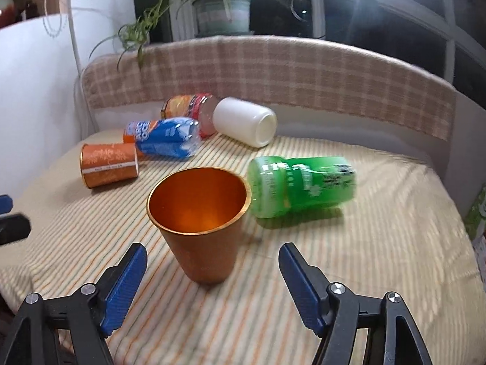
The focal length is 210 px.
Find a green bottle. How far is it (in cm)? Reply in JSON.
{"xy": [283, 186], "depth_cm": 19.2}
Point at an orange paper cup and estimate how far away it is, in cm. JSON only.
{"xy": [197, 208], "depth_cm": 18.6}
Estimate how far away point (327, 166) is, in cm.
20.5
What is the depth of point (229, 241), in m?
0.14
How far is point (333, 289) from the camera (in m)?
0.07
